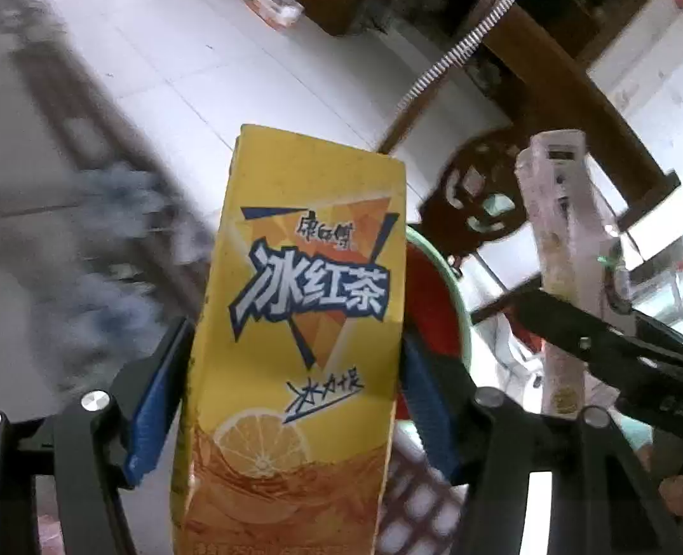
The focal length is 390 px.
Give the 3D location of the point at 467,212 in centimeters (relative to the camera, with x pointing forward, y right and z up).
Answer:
(62.9, 21.3, 10.3)

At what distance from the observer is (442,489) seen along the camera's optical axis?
0.256 metres

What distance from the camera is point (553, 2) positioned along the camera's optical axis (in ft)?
7.965

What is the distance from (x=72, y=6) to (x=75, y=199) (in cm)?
185.8

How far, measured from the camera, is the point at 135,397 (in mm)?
77

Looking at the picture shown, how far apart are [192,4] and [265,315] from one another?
2132 mm

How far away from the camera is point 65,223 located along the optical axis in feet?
0.679

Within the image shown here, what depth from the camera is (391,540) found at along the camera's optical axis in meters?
0.223

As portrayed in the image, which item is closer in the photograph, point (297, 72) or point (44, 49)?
point (44, 49)

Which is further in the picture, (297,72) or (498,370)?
(297,72)

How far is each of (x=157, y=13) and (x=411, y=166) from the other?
142.9 centimetres

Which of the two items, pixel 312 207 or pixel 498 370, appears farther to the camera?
pixel 498 370

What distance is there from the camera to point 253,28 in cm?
165.5

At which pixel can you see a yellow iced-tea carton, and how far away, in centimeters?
[297, 333], 9.9 centimeters

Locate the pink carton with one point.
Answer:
(560, 231)

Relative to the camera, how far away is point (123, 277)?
21.6 cm

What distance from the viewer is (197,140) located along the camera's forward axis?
120.8 centimetres

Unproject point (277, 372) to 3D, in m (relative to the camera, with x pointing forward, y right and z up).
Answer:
(0.095, -0.015, -0.024)

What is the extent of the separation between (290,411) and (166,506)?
0.148 m
